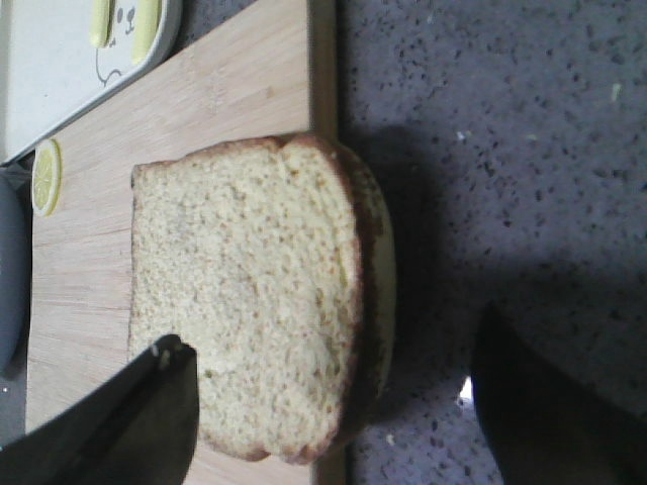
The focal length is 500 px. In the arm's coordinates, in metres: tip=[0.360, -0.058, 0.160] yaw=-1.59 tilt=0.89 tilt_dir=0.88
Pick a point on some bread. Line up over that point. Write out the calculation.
Bread: pixel (264, 263)
Where the gripper would land: (453, 349)
Offset right in the picture: about -0.048 m
Offset up in the picture: about 0.028 m
Picture right, in the arm's axes = (cos(yaw), sin(yaw)) = (cos(-1.59), sin(-1.59)) = (-0.019, -1.000)
Picture up, in the arm's axes = (-sin(yaw), cos(yaw)) = (1.000, -0.019)
Move = offset right * picture right + offset up * picture up = -0.048 * (-0.019, -1.000) + 0.028 * (1.000, -0.019) = (0.029, 0.047) m
New position = tip + move = (0.360, -0.058) + (0.029, 0.047) = (0.389, -0.011) m
Distance to move = sqrt(0.029^2 + 0.047^2) = 0.055 m
Lined up before moving (within 0.02 m)? 0.055 >= 0.02, so no
